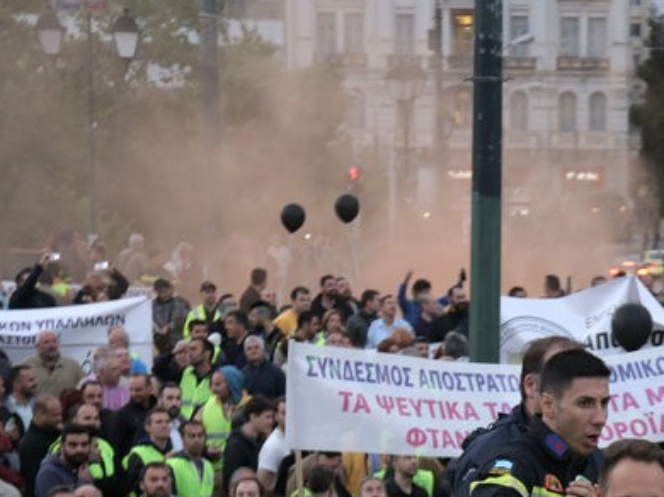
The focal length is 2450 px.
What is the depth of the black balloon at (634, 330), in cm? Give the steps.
Opposite edges: (632, 302), (632, 352)
Real size ≈ 31.5 cm
Size in pixels = 352 - 302 = 50 px
Distance from the camera = focal length * real size / size in pixels = 2450 * 31.5 / 50 = 1543.5 cm
